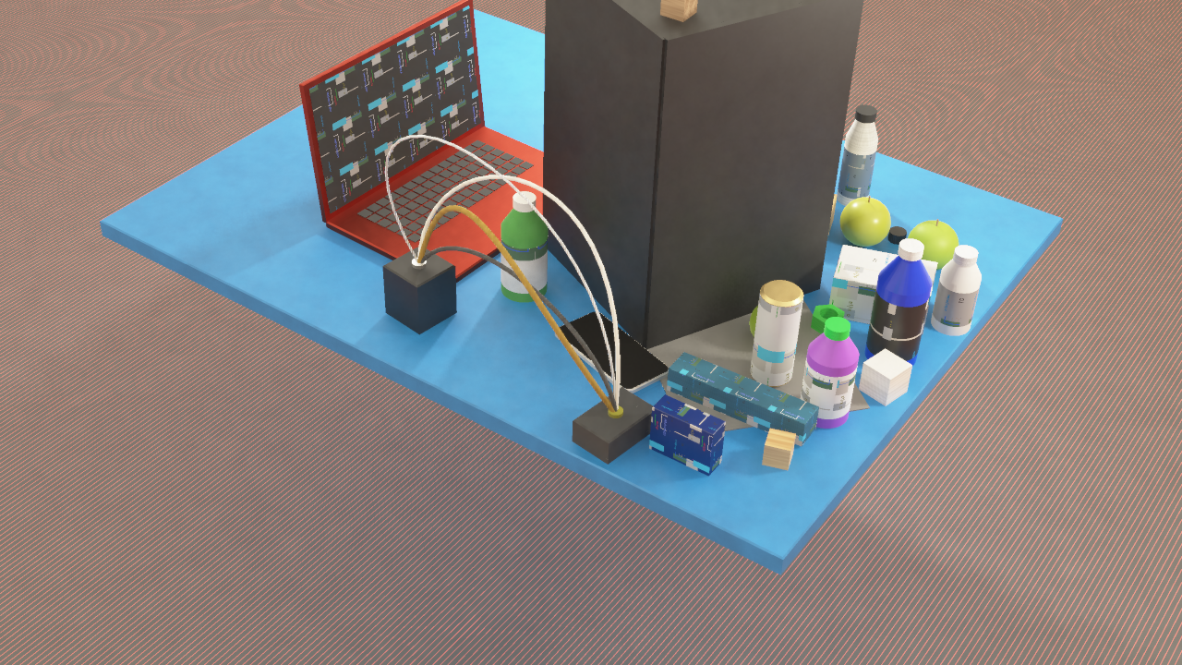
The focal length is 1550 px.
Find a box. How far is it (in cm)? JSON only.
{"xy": [741, 397], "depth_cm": 187.1}
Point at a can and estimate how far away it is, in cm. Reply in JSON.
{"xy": [776, 332], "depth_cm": 188.7}
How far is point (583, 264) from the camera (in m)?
2.079
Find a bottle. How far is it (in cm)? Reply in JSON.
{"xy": [858, 156], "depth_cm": 222.4}
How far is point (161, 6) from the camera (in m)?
4.118
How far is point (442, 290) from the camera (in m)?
2.000
